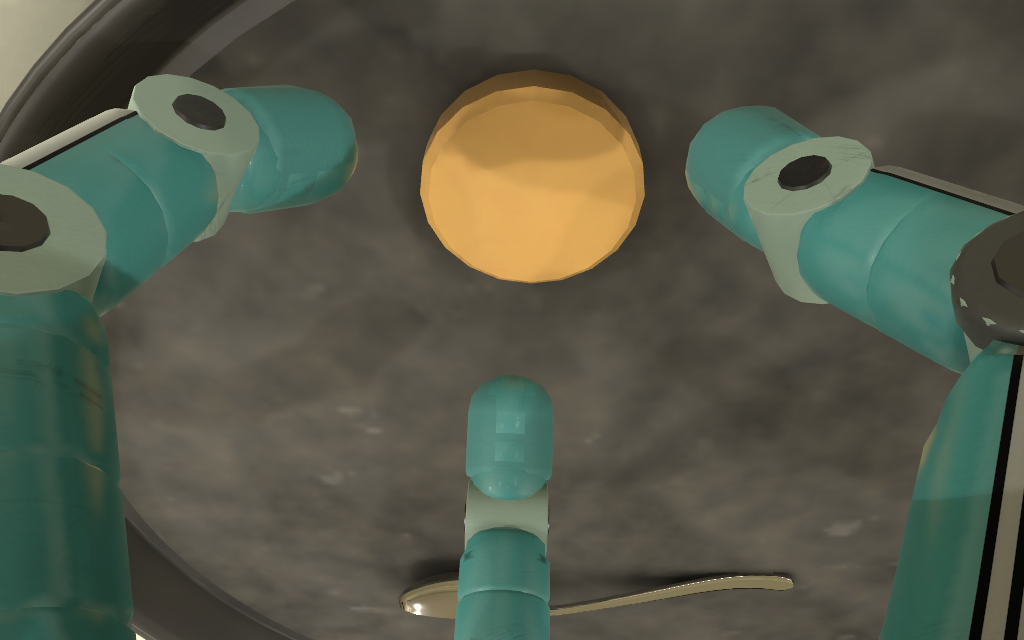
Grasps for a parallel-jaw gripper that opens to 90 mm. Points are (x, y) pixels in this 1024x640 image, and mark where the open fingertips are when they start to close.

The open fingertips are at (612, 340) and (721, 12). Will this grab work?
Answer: No

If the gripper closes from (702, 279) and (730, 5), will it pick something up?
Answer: No

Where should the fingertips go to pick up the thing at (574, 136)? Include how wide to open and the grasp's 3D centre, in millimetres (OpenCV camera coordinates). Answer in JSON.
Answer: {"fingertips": [[373, 171], [689, 174]], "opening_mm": 68, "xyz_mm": [4, -32, 162]}

